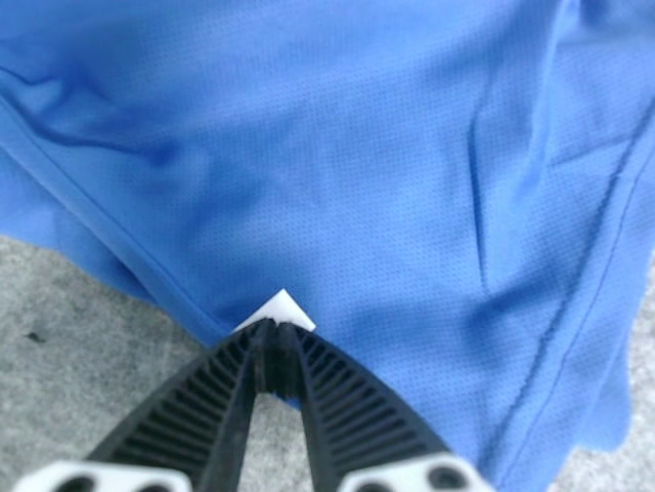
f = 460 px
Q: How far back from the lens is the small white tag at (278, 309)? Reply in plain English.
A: I'd say 5 inches.
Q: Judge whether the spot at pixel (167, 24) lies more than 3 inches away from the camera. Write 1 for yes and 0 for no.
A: 1
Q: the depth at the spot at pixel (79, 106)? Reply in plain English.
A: Looks like 6 inches.
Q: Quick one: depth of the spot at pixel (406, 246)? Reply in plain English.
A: Roughly 6 inches.
